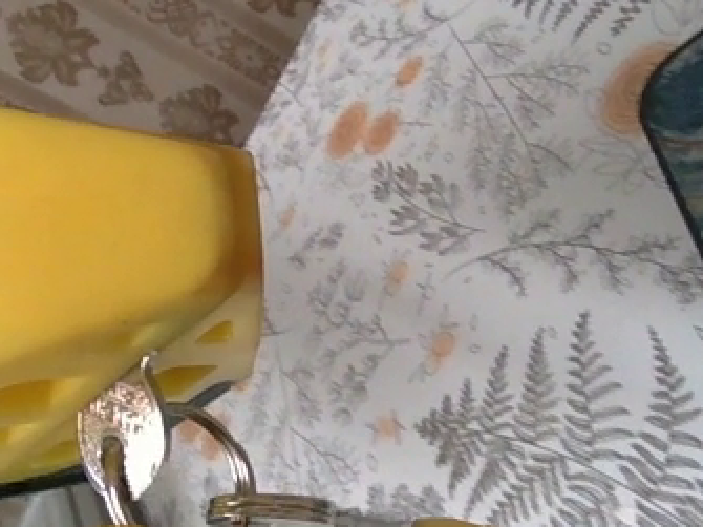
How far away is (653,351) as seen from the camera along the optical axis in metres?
0.28

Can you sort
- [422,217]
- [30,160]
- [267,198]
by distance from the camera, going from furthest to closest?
[267,198], [422,217], [30,160]

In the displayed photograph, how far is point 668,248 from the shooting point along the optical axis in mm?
288

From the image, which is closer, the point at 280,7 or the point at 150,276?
the point at 150,276

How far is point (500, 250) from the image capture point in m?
0.35

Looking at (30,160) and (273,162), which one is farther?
(273,162)

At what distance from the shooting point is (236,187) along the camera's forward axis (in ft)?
0.27

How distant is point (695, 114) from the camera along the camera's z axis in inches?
7.94

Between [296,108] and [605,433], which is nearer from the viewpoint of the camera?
[605,433]

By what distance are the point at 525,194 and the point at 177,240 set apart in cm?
29.2

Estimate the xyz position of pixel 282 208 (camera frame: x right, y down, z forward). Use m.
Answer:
(-0.046, -0.036, 0.538)

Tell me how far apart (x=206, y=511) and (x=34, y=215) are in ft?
1.35

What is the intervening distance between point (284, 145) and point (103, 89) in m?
0.18

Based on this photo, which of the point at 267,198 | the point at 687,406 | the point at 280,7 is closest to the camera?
the point at 687,406

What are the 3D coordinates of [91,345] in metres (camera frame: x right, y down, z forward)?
(-0.026, 0.008, 0.080)

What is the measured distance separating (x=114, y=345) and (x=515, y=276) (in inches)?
10.83

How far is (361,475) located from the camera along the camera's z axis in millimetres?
365

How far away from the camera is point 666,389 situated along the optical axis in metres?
0.27

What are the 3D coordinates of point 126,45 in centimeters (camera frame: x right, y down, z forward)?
(-18.3, -17.8, 64.9)

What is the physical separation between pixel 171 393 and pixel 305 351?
0.34 meters

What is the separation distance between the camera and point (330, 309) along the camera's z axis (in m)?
0.44

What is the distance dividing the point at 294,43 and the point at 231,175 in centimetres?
65.7

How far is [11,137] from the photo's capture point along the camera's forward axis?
78mm
